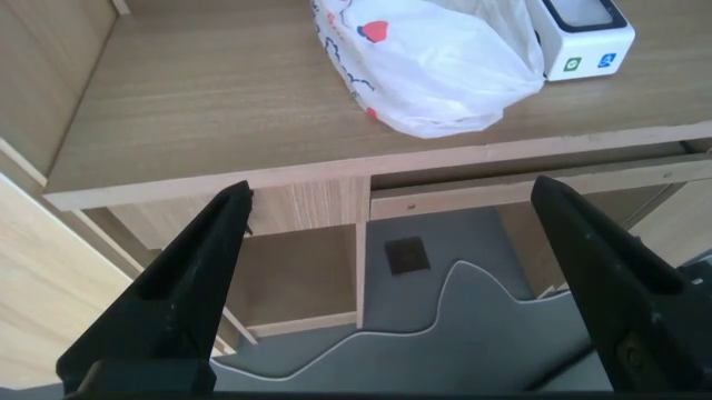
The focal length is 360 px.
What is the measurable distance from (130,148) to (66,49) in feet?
0.498

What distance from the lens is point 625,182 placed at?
0.525 m

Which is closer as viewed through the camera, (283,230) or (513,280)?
(283,230)

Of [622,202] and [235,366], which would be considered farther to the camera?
[235,366]

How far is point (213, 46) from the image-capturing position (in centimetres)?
47.5

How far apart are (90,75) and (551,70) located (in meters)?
0.551

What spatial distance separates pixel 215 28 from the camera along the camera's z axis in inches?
19.73

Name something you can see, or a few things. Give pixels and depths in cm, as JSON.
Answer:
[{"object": "shopping bag", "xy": [434, 56], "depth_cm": 31.4}]

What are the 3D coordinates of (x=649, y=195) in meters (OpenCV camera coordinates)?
(0.491, -0.027, 0.601)

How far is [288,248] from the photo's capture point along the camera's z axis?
92.9 cm

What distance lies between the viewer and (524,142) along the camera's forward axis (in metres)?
0.387

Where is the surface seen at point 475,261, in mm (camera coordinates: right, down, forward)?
(361, 151, 1082)

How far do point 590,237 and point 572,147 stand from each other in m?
0.363

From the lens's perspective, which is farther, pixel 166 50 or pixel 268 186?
pixel 166 50

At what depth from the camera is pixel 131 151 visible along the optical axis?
0.372 metres

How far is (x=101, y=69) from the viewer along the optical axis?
17.59 inches

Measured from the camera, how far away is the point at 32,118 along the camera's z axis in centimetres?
35.0

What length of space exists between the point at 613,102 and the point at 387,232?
0.765 metres
